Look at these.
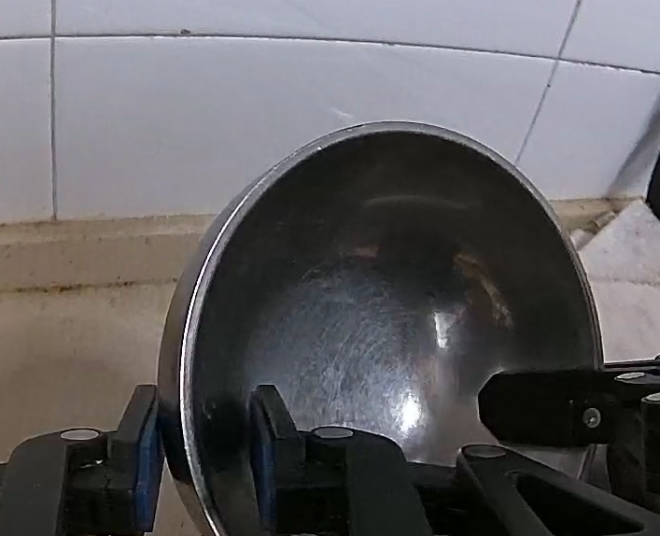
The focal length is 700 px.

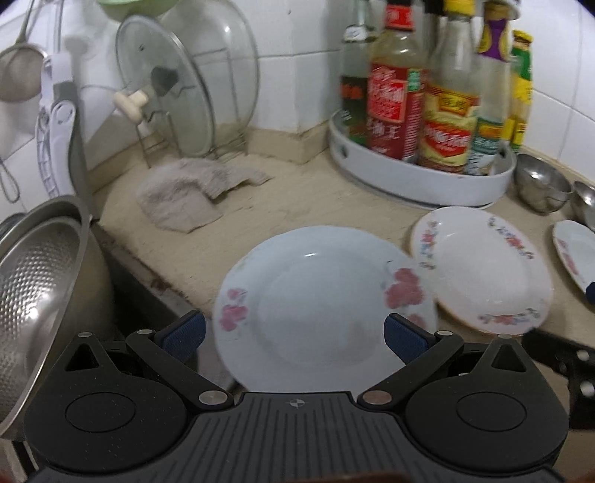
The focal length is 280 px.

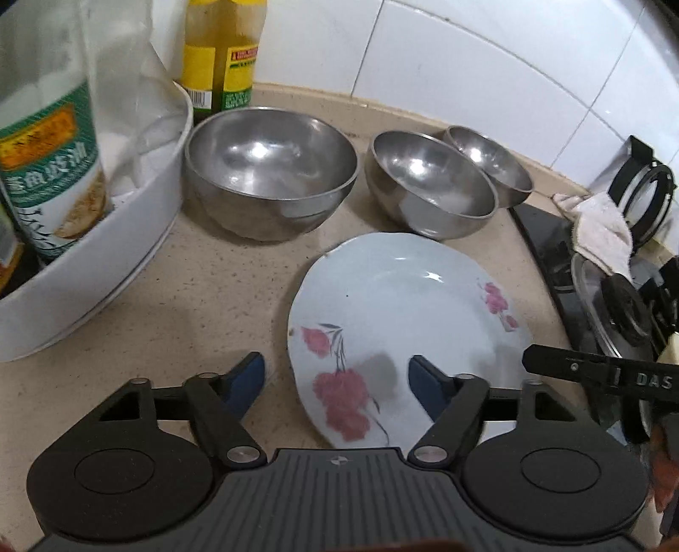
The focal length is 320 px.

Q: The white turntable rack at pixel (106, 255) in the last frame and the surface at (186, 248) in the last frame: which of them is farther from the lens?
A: surface at (186, 248) in the last frame
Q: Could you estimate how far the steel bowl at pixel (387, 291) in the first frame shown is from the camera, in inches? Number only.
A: 7.7
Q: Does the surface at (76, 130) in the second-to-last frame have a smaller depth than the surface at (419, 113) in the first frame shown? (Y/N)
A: Y
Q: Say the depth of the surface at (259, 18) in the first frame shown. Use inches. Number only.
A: 14.4
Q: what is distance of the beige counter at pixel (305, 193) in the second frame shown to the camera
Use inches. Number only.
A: 14.5
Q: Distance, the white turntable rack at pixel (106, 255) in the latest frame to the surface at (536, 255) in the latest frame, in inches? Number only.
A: 14.9
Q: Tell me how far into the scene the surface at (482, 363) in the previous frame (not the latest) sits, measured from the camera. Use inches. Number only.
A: 2.8
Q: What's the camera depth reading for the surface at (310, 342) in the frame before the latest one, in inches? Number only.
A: 9.0
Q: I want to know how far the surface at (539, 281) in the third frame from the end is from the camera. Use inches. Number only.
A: 7.6
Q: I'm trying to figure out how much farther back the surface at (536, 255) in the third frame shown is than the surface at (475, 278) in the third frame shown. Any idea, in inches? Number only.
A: 2.9
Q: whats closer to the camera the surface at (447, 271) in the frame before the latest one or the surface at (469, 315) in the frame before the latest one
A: surface at (469, 315) in the frame before the latest one
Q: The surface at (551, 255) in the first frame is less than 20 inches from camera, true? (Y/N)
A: Y
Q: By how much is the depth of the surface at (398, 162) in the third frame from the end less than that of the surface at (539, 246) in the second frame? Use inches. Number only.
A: 4.4
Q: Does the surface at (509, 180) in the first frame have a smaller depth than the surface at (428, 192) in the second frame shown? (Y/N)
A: Y
